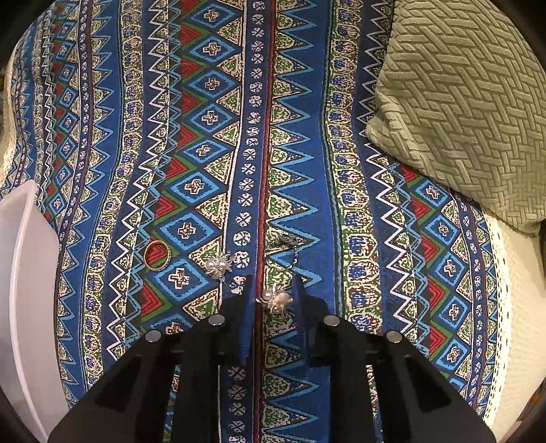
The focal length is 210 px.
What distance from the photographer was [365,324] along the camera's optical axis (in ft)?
0.378

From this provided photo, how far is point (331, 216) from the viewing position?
0.145 m

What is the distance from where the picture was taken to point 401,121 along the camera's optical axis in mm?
139

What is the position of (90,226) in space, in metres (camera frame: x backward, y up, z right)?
(-0.145, 0.000, -0.173)

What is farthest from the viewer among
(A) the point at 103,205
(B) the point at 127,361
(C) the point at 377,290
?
(A) the point at 103,205

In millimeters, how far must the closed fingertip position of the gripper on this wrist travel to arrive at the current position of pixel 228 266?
31

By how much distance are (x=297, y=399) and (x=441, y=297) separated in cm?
12.8

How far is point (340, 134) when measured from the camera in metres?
0.175

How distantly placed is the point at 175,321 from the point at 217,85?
0.199 m

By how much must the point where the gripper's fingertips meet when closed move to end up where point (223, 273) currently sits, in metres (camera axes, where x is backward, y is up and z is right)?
(-0.001, 0.006, -0.032)

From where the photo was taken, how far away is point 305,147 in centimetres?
16.8

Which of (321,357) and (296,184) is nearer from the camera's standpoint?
(321,357)

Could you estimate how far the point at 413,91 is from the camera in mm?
118

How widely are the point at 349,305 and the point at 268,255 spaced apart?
0.062 metres

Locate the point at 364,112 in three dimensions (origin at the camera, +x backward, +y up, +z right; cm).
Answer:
(-17.4, 11.5, 9.3)

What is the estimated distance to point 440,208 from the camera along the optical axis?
0.146m

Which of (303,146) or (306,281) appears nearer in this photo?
(306,281)

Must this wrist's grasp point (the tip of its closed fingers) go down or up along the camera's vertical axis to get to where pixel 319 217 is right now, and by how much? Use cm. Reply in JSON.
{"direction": "up", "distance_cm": 4.3}

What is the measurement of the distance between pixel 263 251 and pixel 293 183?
56 millimetres

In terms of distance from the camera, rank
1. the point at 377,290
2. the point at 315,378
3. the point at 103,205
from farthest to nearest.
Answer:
the point at 103,205, the point at 377,290, the point at 315,378

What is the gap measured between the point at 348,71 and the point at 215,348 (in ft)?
0.752

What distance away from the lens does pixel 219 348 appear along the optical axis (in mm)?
67

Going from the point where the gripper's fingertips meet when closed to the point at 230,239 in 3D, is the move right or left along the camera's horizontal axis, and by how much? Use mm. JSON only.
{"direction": "left", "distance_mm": 28}

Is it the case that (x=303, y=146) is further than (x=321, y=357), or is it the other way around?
(x=303, y=146)

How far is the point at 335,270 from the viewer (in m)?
0.130

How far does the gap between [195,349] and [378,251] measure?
128 millimetres

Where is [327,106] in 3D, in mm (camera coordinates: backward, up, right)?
(-172, 116, 54)
